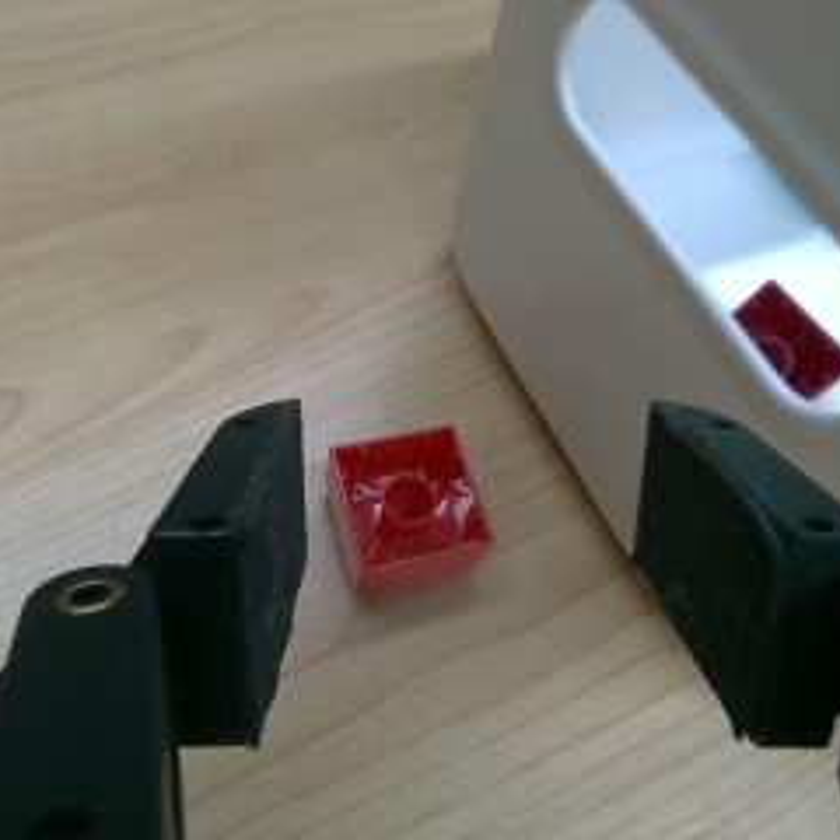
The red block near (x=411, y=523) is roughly 34 mm across.
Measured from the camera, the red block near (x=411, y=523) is 171 mm away.
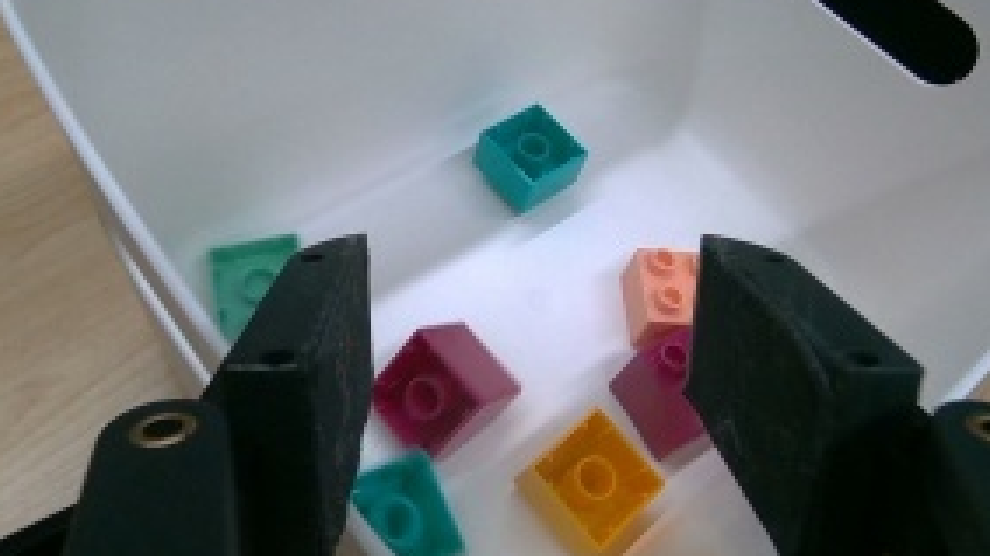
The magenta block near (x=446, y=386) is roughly 38 mm across.
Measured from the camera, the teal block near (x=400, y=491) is 220 mm away.
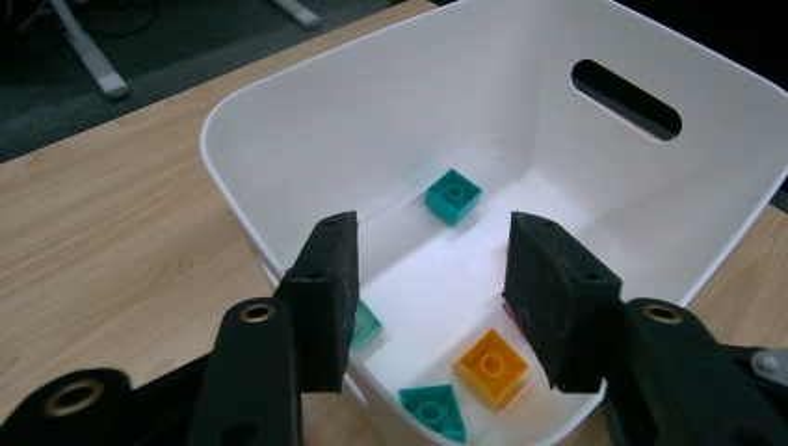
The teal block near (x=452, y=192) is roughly 34 mm across.
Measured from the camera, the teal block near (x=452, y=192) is 310 mm away.
